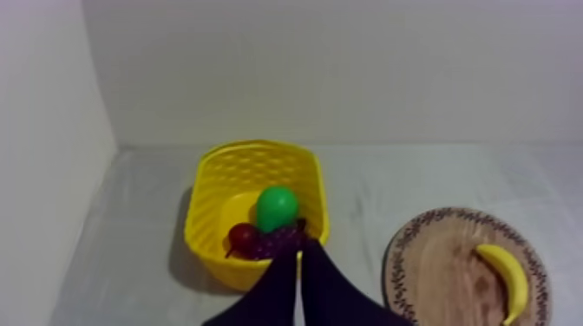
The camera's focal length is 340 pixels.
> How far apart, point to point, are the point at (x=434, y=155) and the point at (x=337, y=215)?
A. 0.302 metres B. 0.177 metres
A
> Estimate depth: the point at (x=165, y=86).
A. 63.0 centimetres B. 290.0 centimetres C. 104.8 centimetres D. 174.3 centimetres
A
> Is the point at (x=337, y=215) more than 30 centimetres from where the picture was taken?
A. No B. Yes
B
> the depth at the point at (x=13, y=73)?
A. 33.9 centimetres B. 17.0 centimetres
A
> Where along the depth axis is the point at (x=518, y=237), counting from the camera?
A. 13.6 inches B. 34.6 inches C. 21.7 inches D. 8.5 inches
C
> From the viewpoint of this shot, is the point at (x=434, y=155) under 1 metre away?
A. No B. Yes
B
